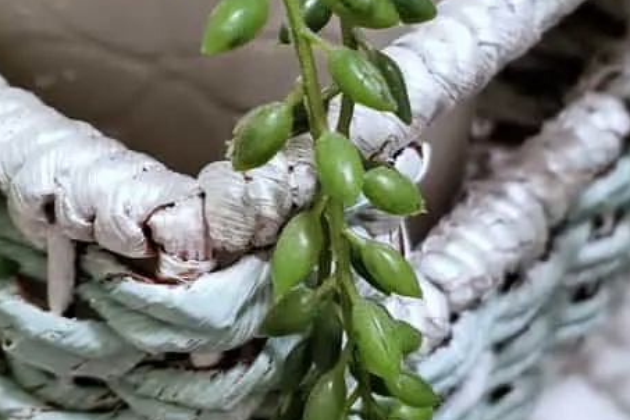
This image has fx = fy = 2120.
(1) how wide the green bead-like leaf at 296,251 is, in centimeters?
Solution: 0.6 centimeters.
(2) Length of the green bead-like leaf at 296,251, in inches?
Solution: 0.6 inches.
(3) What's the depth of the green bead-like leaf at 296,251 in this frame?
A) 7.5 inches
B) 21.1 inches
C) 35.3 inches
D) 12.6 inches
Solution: D)
